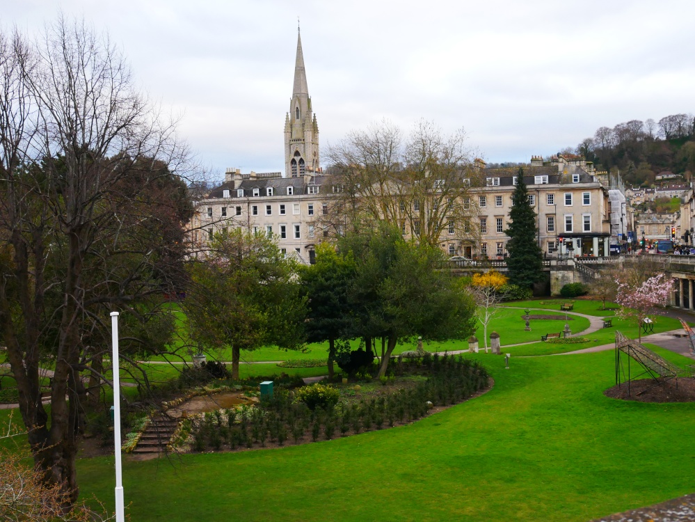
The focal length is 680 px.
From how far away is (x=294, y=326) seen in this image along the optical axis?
32125 millimetres

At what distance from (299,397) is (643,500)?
14139 mm

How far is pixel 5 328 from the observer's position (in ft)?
55.0

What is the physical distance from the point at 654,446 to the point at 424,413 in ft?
29.1

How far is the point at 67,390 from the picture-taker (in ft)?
59.4

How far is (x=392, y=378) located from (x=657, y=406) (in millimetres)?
11702

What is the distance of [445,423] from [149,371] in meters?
18.1

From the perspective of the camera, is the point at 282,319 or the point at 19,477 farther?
the point at 282,319

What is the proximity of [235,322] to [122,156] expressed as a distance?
1440 cm

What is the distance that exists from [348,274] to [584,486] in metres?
18.2

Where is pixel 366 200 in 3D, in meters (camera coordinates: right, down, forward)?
(1.79, -5.60, 62.41)

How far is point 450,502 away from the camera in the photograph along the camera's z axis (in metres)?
16.8

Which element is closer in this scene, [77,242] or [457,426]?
[77,242]

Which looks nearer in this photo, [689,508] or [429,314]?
[689,508]

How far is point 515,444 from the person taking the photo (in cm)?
2105

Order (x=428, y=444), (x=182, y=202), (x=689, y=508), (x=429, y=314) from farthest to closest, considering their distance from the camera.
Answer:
(x=429, y=314) → (x=182, y=202) → (x=428, y=444) → (x=689, y=508)

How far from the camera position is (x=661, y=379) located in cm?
2505

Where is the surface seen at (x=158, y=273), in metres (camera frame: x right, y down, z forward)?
(-4.93, 0.34, 17.73)

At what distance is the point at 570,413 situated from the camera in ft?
78.6

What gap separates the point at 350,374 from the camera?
33656mm

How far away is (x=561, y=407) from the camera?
81.1 feet

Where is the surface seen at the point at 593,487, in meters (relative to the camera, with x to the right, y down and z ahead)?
(6.23, 5.73, 17.16)

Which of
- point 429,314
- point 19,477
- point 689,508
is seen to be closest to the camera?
point 19,477
